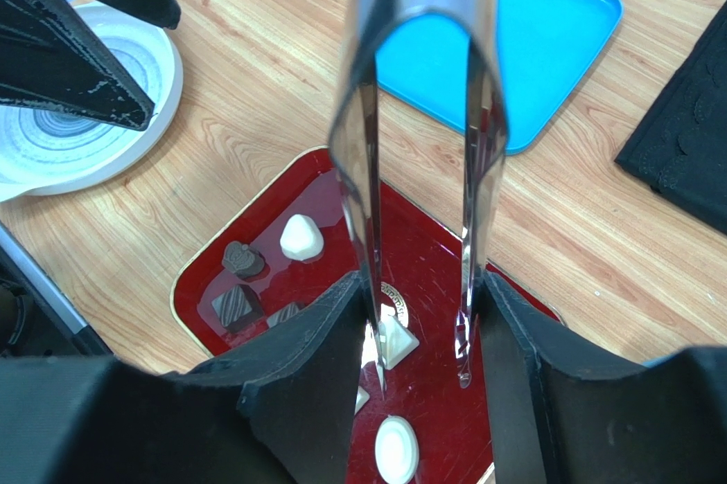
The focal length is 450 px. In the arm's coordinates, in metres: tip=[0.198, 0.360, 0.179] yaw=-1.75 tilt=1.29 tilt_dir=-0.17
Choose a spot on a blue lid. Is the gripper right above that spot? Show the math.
Blue lid: at (557, 19)
Spot straight below the gripper: (438, 353)
Error right in the image ≈ 0.111 m
Error up in the image ≈ 0.280 m
Image right, in the arm's axes = (cos(yaw), sin(yaw)) = (cos(-1.75), sin(-1.75)) = (-0.178, -0.984)
Image up, in the arm's axes = (-sin(yaw), cos(yaw)) = (0.984, -0.178)
Move = error right * image right + error up * image up = 0.111 * (-0.178, -0.984) + 0.280 * (0.984, -0.178) = (0.256, -0.159) m
Goal = tip + move = (0.198, 0.360) + (0.256, -0.159) = (0.454, 0.201) m
Distance to move = sqrt(0.256^2 + (-0.159)^2) = 0.301 m
Lined up (within 0.02 m)? 0.301 >= 0.02, so no
